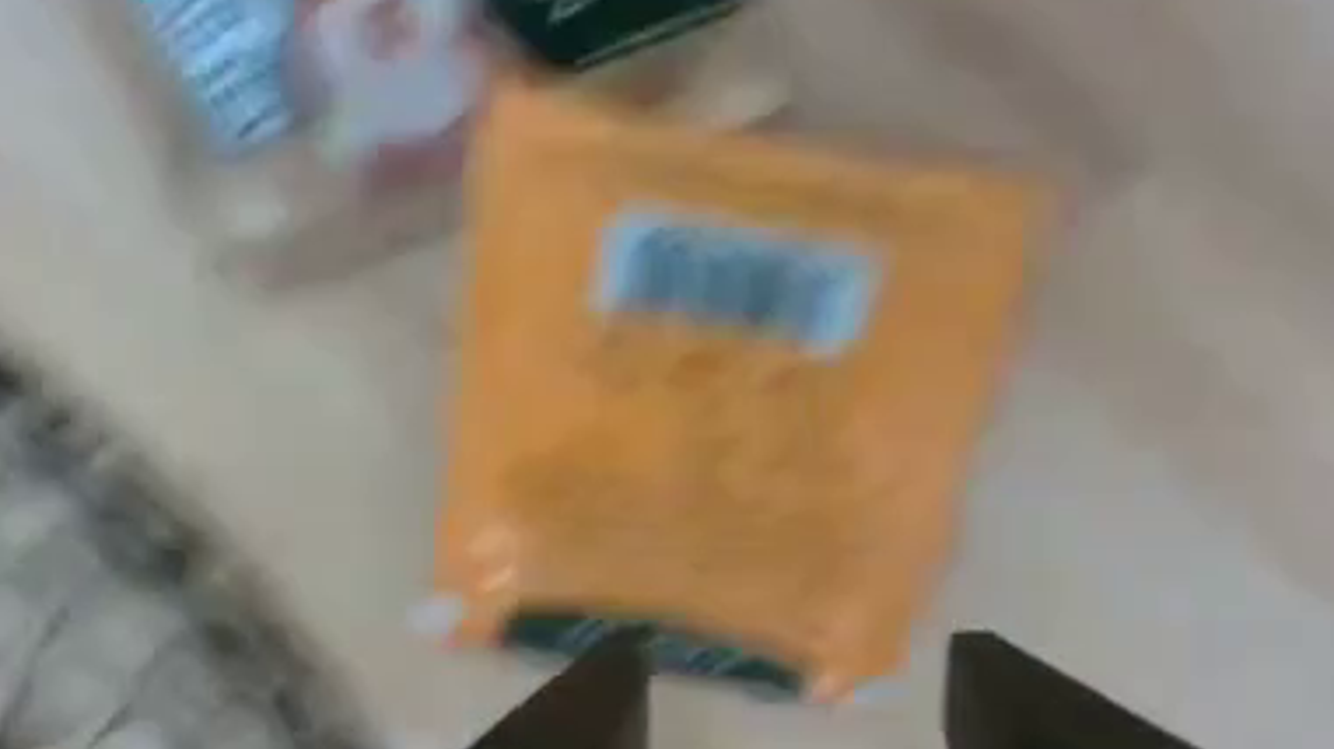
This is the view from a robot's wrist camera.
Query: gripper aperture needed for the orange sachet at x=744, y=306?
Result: 6.6 centimeters.
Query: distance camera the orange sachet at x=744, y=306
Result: 13.9 centimeters.
